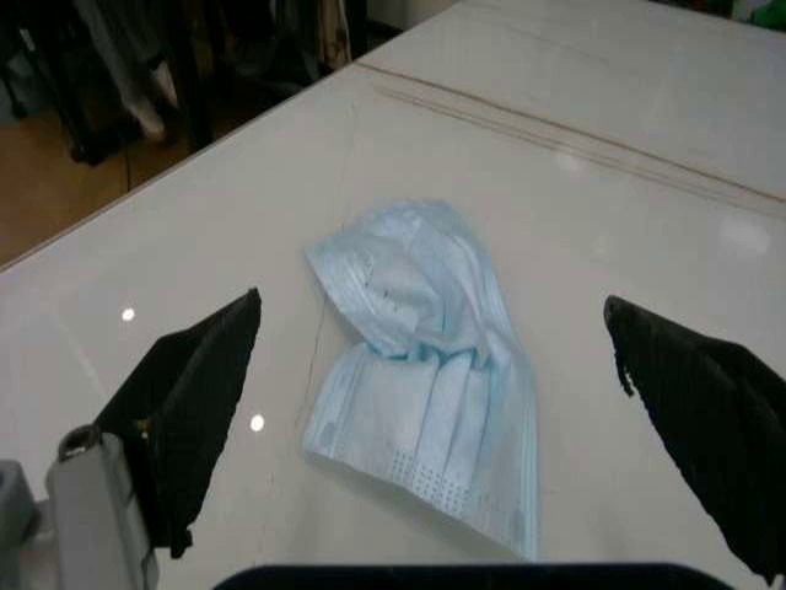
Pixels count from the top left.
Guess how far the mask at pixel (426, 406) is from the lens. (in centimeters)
17.3
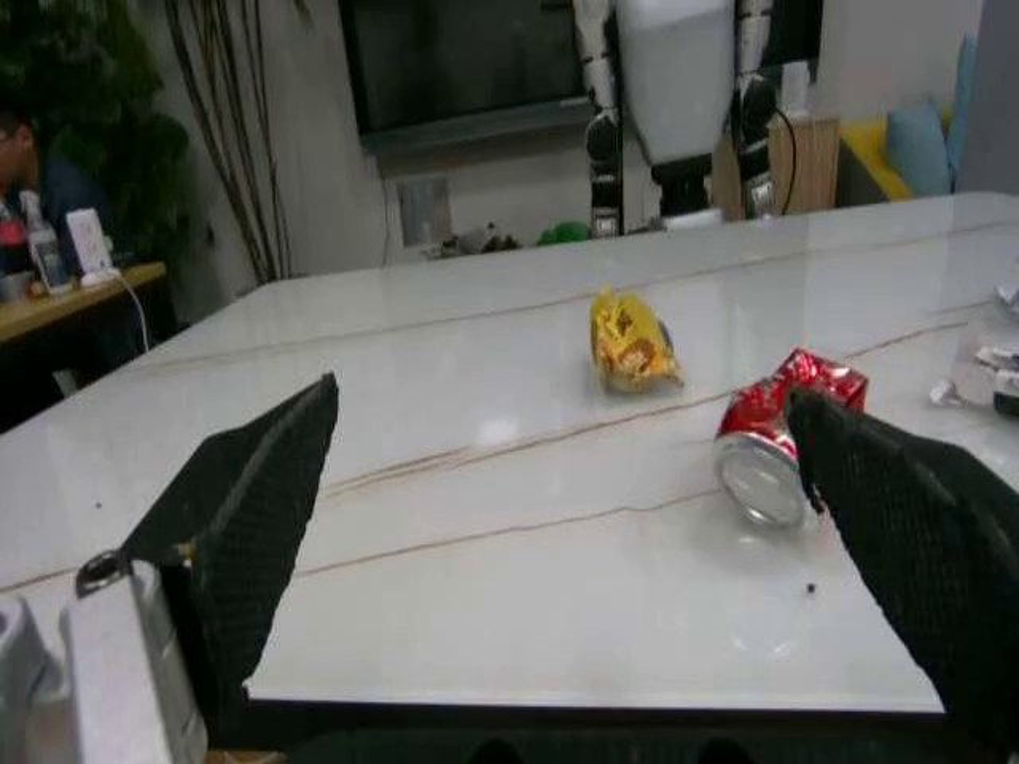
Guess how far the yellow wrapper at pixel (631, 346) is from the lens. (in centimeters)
43.3
